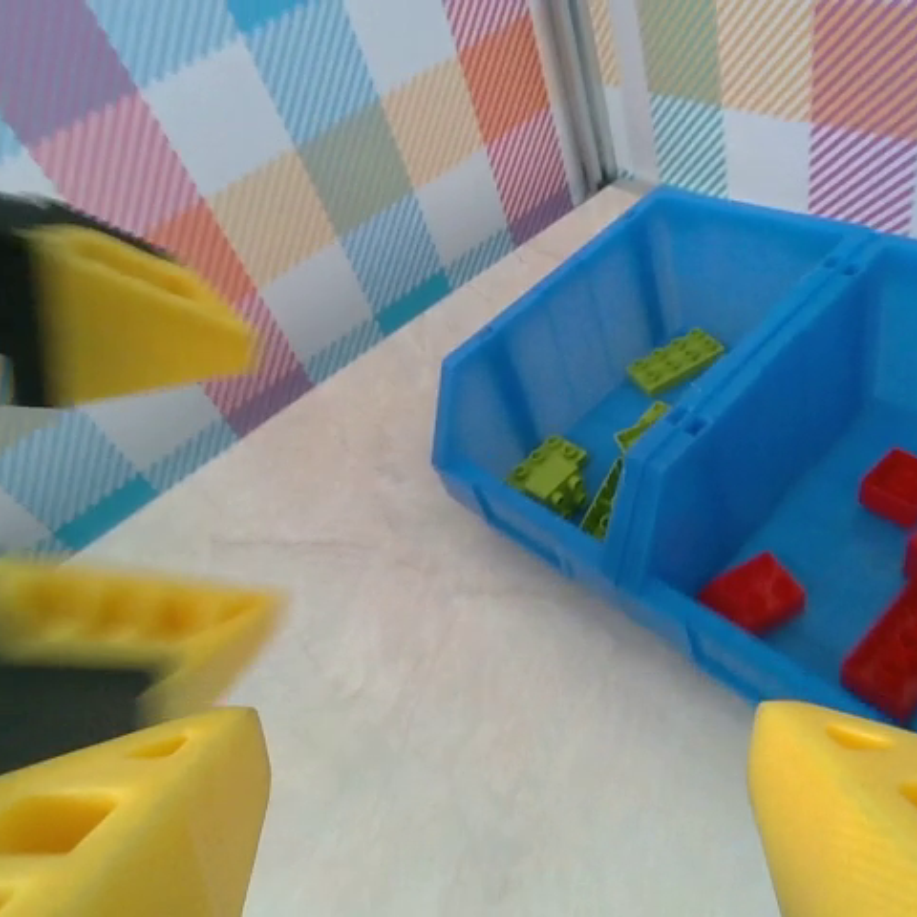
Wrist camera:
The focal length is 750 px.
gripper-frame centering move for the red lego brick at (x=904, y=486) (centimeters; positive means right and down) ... (21.7, 11.6)
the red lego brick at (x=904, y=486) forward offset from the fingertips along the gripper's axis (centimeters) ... 28.6
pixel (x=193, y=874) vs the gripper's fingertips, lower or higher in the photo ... lower
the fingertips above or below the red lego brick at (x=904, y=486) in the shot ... below
